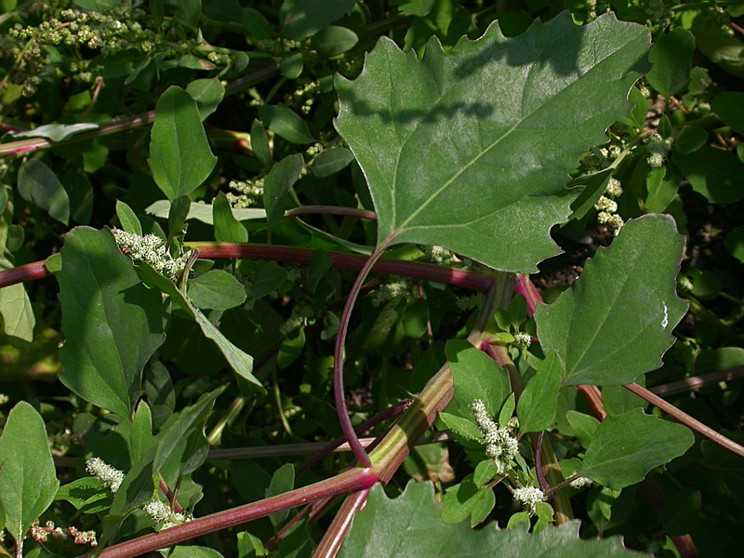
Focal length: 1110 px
- lens-to-flower cluster at (151, 253) distance: 24 centimeters
- real length of the flower cluster at (151, 253): 2 centimeters
